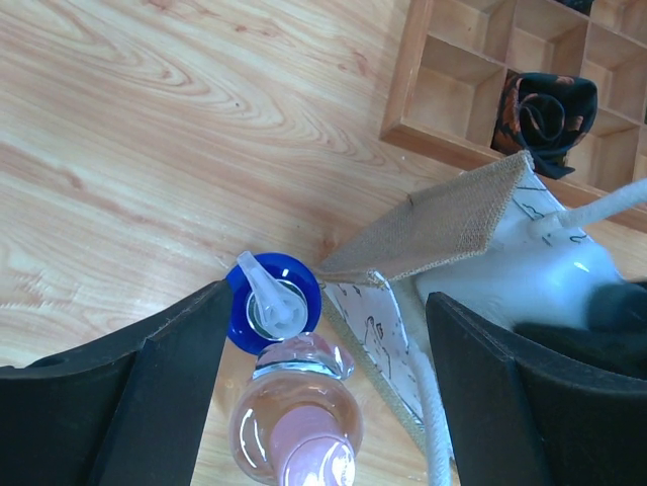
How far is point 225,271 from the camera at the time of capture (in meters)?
0.33

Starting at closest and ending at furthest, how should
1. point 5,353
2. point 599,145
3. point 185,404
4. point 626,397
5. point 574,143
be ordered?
1. point 626,397
2. point 185,404
3. point 5,353
4. point 574,143
5. point 599,145

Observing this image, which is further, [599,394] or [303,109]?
[303,109]

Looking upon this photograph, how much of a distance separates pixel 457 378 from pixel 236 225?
0.848ft

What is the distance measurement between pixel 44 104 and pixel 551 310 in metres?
0.39

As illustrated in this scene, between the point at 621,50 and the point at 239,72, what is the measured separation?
15.95 inches

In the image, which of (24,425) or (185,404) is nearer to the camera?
(24,425)

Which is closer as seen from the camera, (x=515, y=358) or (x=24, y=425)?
(x=24, y=425)

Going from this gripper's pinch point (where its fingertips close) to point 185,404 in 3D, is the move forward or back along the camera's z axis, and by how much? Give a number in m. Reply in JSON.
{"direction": "back", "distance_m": 0.043}

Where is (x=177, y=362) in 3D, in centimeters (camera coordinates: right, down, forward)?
(-3.9, 2.9, 10.0)

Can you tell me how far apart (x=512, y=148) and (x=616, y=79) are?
0.23 meters

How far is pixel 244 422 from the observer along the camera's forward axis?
0.17 m

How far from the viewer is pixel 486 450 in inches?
3.57

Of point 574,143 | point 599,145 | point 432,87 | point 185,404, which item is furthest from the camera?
point 599,145

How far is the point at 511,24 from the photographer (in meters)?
0.38

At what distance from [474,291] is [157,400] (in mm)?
226

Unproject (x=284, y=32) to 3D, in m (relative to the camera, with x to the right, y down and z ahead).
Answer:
(-0.041, -0.195, 0.358)

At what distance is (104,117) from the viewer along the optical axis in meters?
0.32

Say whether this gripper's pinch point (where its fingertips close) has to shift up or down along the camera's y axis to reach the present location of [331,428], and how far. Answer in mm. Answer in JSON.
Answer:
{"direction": "down", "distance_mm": 51}

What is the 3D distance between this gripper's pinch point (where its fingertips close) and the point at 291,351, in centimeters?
4.9

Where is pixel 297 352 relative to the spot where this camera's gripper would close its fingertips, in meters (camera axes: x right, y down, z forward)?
(-0.014, 0.031, 0.034)

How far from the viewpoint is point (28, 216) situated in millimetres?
297

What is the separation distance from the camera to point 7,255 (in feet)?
0.96

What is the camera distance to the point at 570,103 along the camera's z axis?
357 mm

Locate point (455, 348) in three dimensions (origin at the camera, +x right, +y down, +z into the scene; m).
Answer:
(0.037, 0.030, 0.115)

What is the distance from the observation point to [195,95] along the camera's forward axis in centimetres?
33.4
